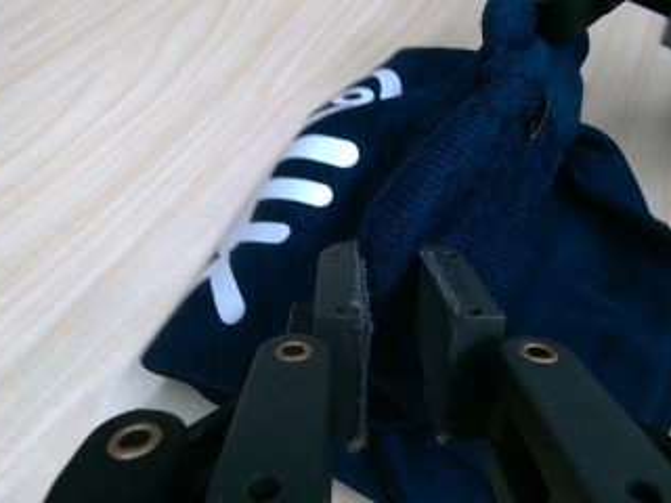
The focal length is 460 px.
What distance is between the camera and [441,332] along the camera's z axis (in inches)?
3.05

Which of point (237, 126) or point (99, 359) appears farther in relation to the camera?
point (237, 126)

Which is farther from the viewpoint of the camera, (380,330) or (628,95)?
(628,95)

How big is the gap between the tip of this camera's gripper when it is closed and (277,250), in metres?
0.07

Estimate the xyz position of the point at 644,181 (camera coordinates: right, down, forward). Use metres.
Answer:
(0.180, -0.041, 0.258)

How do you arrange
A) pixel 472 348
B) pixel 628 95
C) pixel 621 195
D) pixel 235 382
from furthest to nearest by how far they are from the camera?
pixel 628 95 > pixel 621 195 > pixel 235 382 > pixel 472 348

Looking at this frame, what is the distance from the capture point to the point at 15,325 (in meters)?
0.18

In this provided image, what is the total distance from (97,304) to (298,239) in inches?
3.48

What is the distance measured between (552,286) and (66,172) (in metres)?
0.24

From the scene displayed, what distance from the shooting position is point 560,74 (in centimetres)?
15.8

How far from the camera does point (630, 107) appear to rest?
0.944 feet

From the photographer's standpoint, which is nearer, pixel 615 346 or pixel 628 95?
pixel 615 346

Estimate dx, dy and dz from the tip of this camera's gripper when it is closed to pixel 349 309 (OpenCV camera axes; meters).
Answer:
(-0.010, 0.002, -0.036)

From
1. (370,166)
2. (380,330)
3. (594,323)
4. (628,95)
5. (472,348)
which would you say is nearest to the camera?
(472,348)

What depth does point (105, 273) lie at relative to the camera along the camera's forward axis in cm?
19.5

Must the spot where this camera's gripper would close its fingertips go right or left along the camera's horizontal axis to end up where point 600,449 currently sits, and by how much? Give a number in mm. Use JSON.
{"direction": "right", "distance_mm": 18}

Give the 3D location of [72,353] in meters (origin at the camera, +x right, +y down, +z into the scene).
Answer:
(-0.102, 0.039, 0.178)

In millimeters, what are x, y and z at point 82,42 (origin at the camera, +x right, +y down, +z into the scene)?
(-144, -119, 261)

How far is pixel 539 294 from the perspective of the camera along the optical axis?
211 millimetres

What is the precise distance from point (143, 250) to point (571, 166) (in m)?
0.22

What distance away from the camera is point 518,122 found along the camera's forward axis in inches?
4.86

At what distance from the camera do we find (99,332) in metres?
0.18

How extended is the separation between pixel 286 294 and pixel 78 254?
0.10 m

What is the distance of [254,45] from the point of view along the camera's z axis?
276mm

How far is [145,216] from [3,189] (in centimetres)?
6.5

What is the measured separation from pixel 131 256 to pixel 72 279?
0.02 metres

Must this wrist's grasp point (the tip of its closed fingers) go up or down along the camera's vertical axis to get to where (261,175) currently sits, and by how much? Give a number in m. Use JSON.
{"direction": "up", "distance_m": 0.046}
